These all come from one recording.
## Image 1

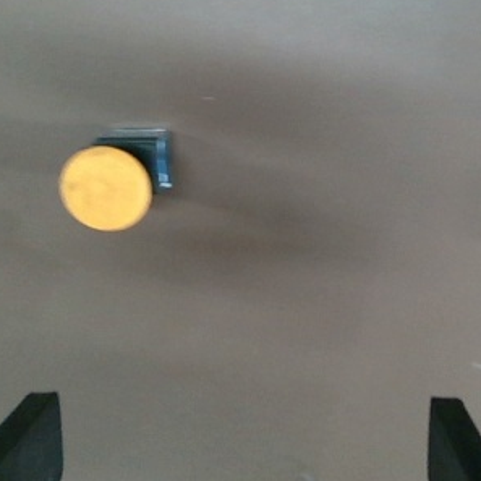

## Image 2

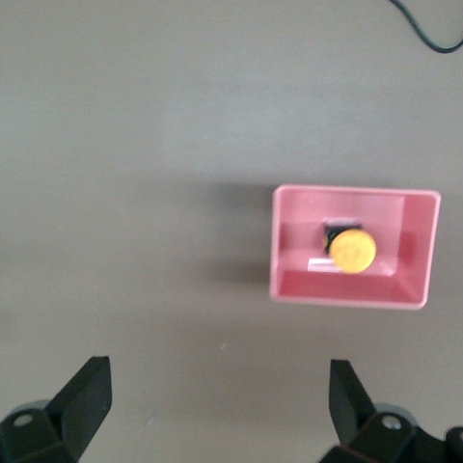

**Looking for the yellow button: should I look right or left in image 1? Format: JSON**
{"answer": "left"}

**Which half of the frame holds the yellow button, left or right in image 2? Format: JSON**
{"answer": "right"}

